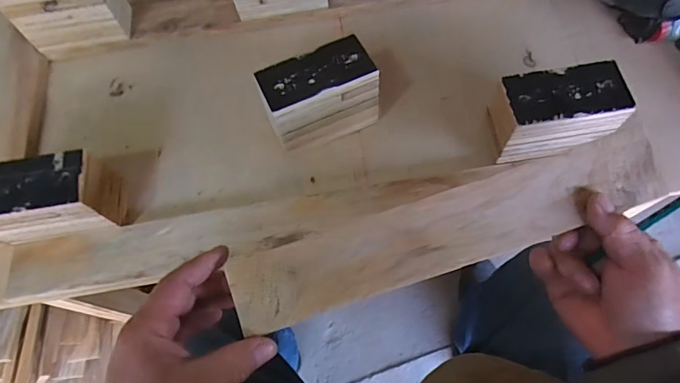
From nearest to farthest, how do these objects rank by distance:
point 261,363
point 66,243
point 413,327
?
1. point 261,363
2. point 66,243
3. point 413,327

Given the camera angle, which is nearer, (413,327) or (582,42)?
(582,42)

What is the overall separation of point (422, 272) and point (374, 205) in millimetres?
132

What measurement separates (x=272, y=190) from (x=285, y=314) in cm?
19.0

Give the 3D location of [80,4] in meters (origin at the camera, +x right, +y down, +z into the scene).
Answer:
(-0.307, -0.222, 0.512)

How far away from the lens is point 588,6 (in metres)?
0.566

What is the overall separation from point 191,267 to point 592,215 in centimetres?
30.5

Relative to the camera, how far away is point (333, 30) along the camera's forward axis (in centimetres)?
57.5

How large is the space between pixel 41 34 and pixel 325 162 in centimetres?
39.9

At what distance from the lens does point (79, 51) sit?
1.849 ft

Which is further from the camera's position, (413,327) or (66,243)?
(413,327)

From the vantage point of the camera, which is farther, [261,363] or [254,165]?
[254,165]

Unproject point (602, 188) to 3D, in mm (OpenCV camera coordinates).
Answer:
(208, -3, 342)

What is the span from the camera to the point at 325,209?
459 mm

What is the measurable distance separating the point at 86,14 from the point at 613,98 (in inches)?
23.41

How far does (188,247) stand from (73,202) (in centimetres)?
11.2

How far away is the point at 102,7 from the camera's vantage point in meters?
0.514

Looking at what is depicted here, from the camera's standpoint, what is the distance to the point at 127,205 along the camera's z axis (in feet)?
1.593

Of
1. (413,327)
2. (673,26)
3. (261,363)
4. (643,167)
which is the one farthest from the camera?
(413,327)

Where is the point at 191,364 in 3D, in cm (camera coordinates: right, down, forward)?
(-9.8, 11.5, 28.6)

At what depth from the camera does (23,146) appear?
0.517 metres

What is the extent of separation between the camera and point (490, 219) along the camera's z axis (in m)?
0.336

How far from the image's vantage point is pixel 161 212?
0.476 metres
